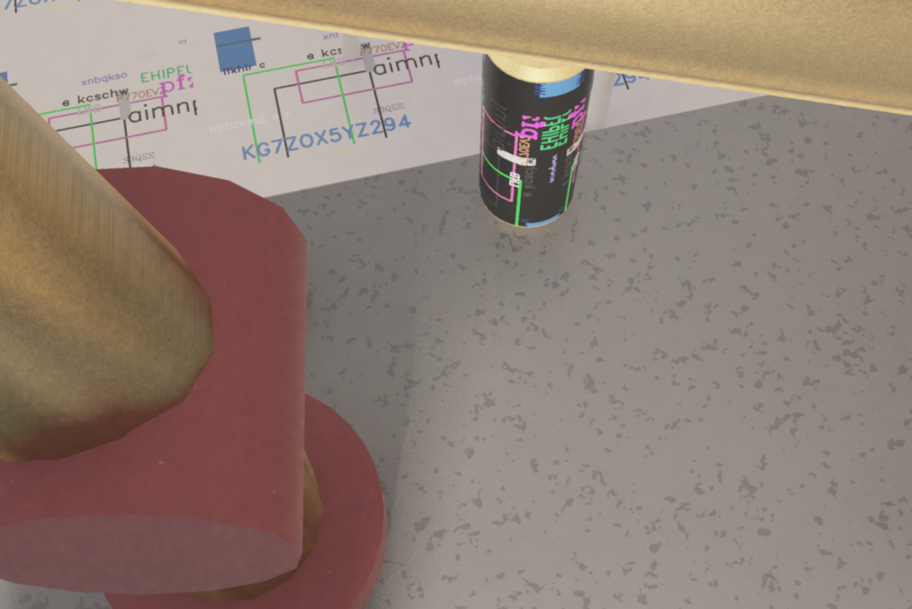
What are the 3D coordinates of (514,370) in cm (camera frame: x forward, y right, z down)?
(54.7, 3.0, 3.4)

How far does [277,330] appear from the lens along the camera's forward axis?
1.079 ft

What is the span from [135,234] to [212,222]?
0.170ft

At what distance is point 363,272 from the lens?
573 millimetres

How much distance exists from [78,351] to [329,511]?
241 millimetres

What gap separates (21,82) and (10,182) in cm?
146.7

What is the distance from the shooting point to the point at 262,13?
0.143 meters

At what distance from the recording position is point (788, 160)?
0.604m

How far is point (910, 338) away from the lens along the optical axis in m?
0.554

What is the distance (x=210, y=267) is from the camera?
0.318 meters

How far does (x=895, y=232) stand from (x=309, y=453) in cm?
34.2

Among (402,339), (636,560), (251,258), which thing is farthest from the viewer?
(402,339)

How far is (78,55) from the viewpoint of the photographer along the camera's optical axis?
1.573m

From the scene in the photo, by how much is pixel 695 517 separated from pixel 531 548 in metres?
0.081

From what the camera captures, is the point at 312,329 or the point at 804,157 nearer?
the point at 312,329

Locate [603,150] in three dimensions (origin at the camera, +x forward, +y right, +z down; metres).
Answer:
(0.608, 0.085, -0.089)

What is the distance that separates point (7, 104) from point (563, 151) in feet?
1.090

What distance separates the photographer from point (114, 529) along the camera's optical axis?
28.9 centimetres

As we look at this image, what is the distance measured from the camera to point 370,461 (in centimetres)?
49.2

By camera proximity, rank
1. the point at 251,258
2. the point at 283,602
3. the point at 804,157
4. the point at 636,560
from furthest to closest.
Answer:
the point at 804,157
the point at 636,560
the point at 283,602
the point at 251,258

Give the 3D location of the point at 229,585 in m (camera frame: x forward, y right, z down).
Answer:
(0.358, -0.077, 0.095)

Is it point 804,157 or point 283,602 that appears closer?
point 283,602
